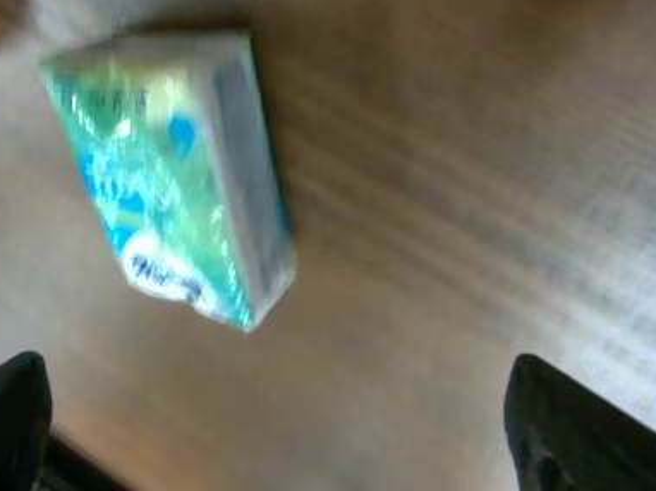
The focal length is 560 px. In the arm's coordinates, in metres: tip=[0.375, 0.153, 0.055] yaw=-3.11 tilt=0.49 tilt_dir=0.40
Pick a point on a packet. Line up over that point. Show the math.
Packet: at (157, 98)
Spot straight below the gripper: (382, 193)
Gap right in the image ≈ -0.043 m
Gap up in the image ≈ 0.030 m
Image right, in the arm's axes = (cos(yaw), sin(yaw)) = (cos(-3.11), sin(-3.11)) = (-1.000, -0.032)
Image up, in the arm's axes = (-sin(yaw), cos(yaw)) = (0.032, -1.000)
Move = gap right × image right + gap up × image up = -0.043 × (-1.000, -0.032) + 0.030 × (0.032, -1.000) = (0.044, -0.029) m
Goal = tip + move = (0.375, 0.153) + (0.044, -0.029) = (0.419, 0.124) m
Length of the move = √(0.044² + (-0.029)²) = 0.053 m
Lined up to begin with (within 0.02 m)? 0.053 ≥ 0.02, so no
